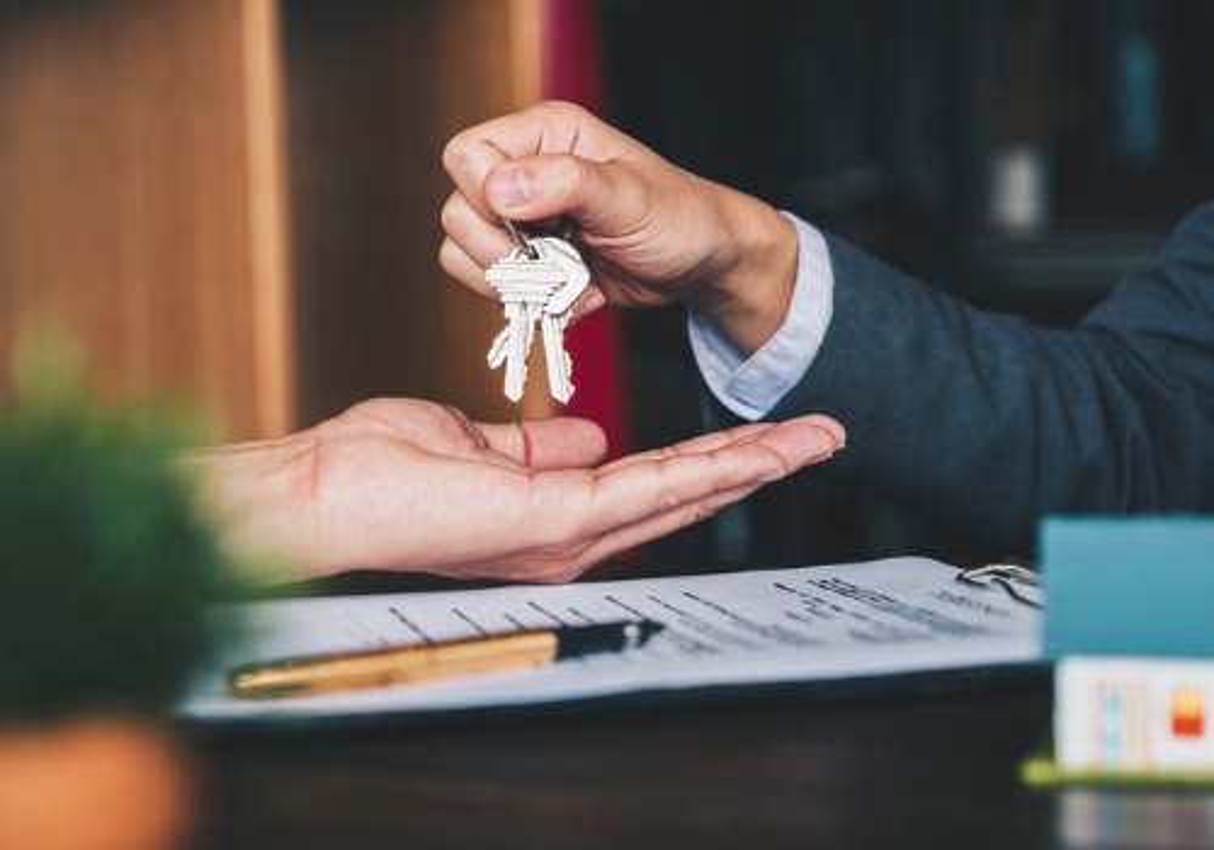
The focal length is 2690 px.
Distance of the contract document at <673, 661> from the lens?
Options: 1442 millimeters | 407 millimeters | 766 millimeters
766 millimeters
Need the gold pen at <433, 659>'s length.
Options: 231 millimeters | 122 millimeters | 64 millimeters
122 millimeters
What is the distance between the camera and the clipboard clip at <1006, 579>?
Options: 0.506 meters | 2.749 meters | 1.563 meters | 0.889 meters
0.889 meters
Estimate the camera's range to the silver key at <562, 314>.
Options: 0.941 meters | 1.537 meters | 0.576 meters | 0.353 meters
0.941 meters
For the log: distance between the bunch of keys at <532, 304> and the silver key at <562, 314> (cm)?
1.3 centimeters.
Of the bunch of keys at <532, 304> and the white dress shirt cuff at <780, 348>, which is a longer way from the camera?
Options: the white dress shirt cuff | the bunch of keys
the white dress shirt cuff
